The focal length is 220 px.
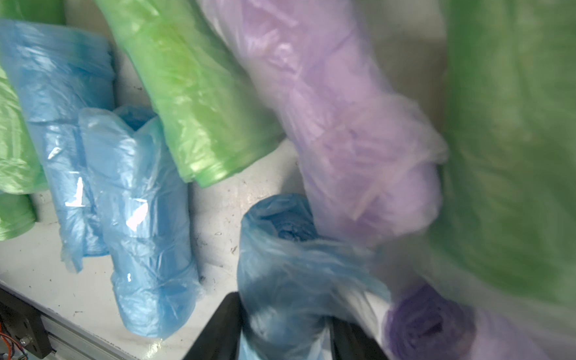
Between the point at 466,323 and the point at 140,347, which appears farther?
the point at 140,347

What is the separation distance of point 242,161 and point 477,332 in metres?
0.09

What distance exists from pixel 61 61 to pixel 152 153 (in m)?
0.06

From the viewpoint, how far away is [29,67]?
8.8 centimetres

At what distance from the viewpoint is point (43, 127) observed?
98 millimetres

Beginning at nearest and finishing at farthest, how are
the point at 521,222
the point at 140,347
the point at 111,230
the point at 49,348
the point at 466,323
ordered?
the point at 521,222 → the point at 466,323 → the point at 111,230 → the point at 140,347 → the point at 49,348

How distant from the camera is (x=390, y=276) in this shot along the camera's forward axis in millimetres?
97

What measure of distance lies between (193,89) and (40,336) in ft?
1.22

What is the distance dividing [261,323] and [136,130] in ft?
0.28

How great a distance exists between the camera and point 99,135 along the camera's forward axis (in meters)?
0.09

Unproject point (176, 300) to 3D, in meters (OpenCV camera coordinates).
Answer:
(-0.058, 0.058, 0.114)

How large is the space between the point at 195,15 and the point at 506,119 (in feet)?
0.28

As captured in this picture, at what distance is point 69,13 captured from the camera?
113 millimetres

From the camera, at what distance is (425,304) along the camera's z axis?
0.09 m

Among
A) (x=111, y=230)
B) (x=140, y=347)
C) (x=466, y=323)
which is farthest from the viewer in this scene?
(x=140, y=347)

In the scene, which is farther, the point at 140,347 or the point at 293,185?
the point at 140,347

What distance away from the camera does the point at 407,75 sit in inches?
2.89

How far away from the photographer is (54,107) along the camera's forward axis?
3.72 inches

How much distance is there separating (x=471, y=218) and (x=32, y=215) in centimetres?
29.4

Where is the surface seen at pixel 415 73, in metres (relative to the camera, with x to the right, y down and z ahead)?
(0.042, -0.033, 0.073)

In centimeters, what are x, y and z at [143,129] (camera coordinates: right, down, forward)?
(-5.8, -1.9, 8.7)

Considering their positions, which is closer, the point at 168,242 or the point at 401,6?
the point at 401,6

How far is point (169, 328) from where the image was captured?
0.11 m
